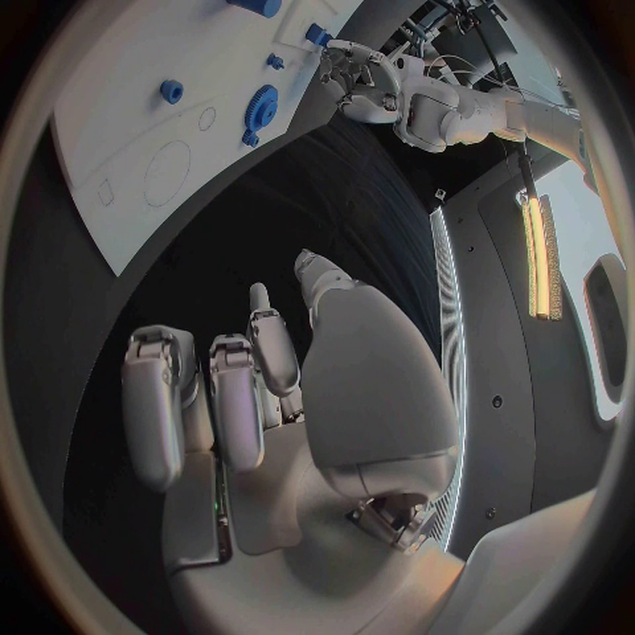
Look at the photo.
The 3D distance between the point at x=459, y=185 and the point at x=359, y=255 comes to 2.8 metres.
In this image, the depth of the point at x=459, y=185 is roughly 2.1 metres.
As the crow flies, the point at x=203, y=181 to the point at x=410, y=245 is 1.9 metres.
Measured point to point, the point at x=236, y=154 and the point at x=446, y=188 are 3.5 metres apart.
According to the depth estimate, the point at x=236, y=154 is 0.2 metres from the camera.
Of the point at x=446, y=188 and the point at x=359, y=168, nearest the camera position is the point at x=359, y=168.
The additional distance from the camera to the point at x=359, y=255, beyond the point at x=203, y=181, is 0.8 metres.
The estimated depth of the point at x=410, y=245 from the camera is 1.6 metres.
